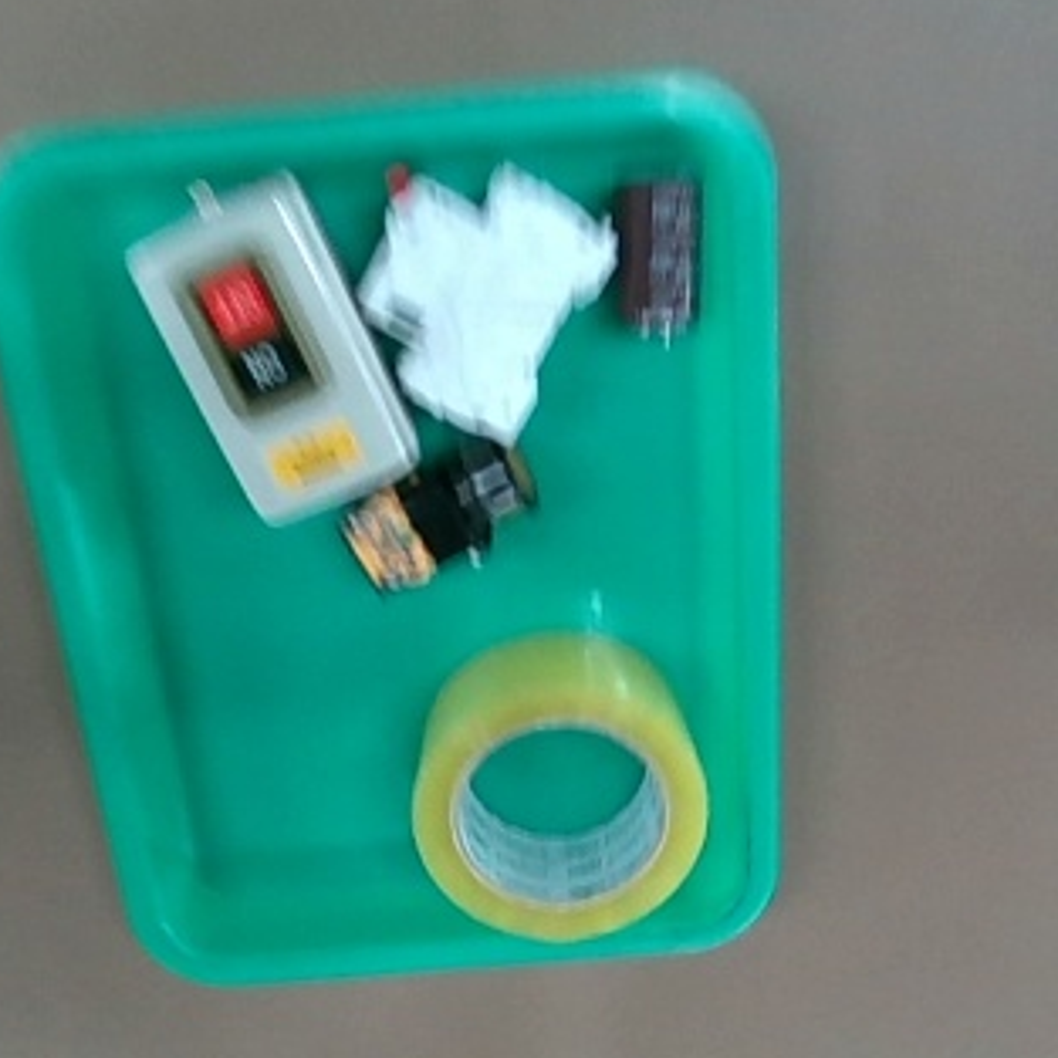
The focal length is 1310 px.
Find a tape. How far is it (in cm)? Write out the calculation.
Pixel: (552, 887)
Endpoints: (561, 637), (561, 941)
Span in the image = 941 - 637 = 304 px
Real span ~ 11.9 cm
Depth = focal length * real span / span in the image = 1310 * 11.9 / 304 = 51.3 cm
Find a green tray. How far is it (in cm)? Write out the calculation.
Pixel: (255, 691)
Endpoints: (362, 102), (442, 967)
Span in the image = sqrt((442 - 362)**2 + (967 - 102)**2) = 869 px
Real span ~ 33.3 cm
Depth = focal length * real span / span in the image = 1310 * 33.3 / 869 = 50.2 cm
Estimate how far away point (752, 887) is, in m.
0.534
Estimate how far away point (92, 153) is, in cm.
41.9
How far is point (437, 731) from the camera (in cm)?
49.2
